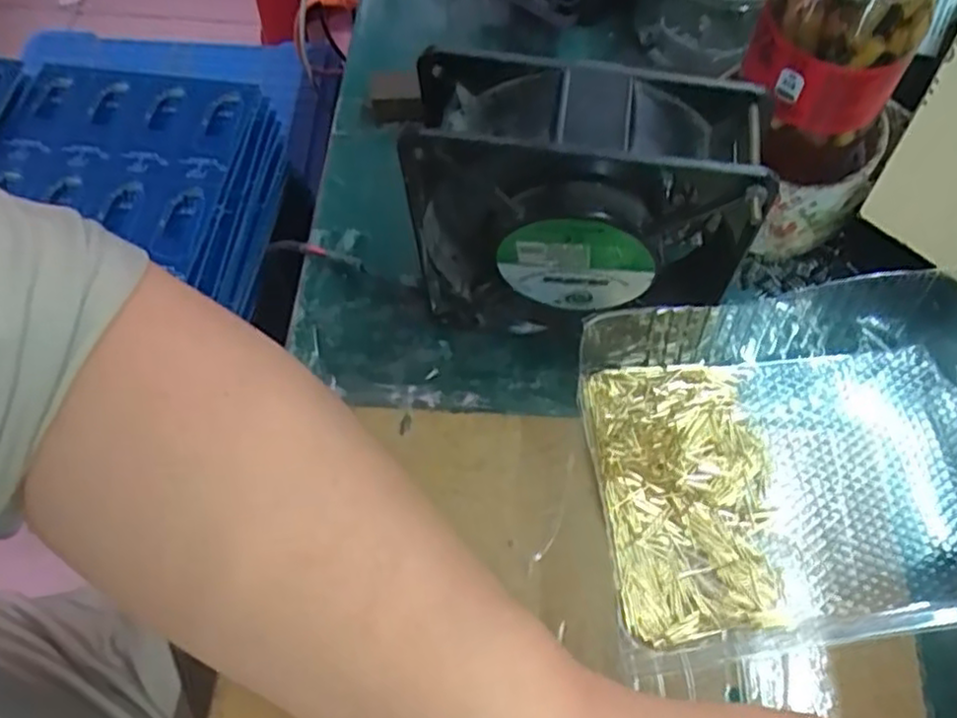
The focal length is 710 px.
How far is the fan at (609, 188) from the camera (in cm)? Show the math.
Endpoints: (404, 188), (776, 188)
Actual span ~ 14.4 cm
Span in the image = 776 - 404 = 372 px
Depth = focal length * actual span / span in the image = 710 * 14.4 / 372 = 27.5 cm
